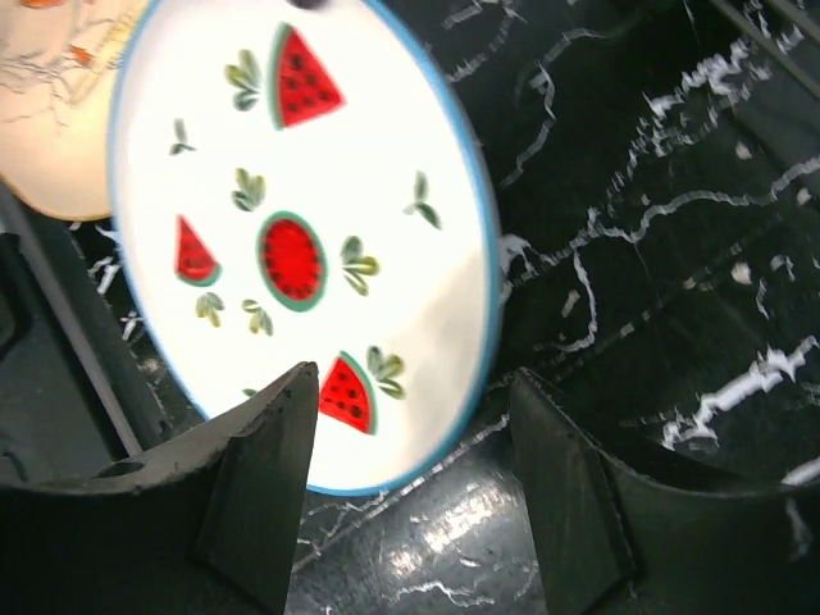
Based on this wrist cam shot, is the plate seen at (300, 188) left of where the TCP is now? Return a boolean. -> True
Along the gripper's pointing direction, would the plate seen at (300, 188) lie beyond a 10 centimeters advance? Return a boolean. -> False
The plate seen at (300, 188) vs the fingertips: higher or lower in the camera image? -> Higher
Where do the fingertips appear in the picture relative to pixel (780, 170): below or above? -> Below
